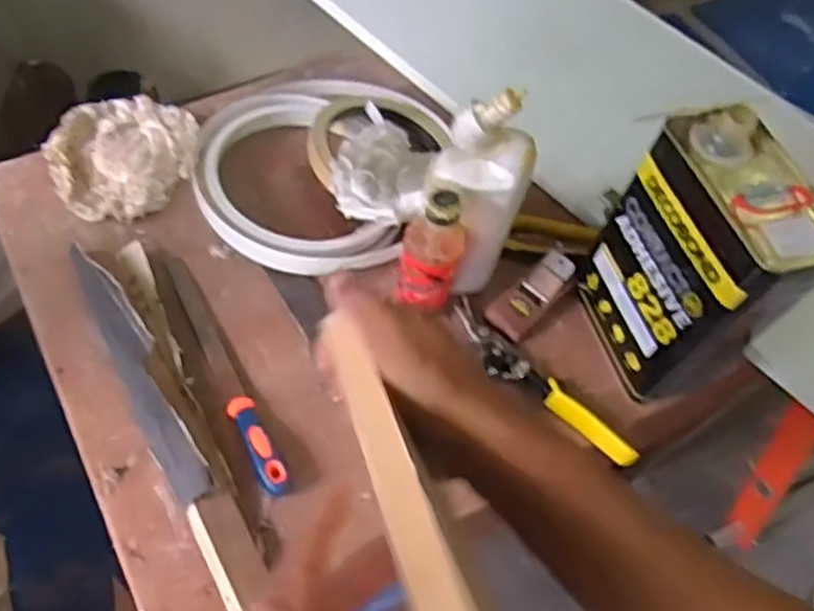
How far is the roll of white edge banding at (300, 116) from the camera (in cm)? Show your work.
Endpoints: (198, 144), (448, 144)
Real size: about 29.3 cm
Size in pixels = 448 - 198 = 250 px
Focal length: about 730 px
Depth = focal length * real size / size in pixels = 730 * 29.3 / 250 = 85.6 cm
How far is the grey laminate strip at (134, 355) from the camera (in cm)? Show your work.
Endpoints: (80, 248), (193, 502)
Real size: about 26.6 cm
Size in pixels = sqrt((193 - 80)^2 + (502 - 248)^2) = 278 px
Depth = focal length * real size / size in pixels = 730 * 26.6 / 278 = 69.8 cm
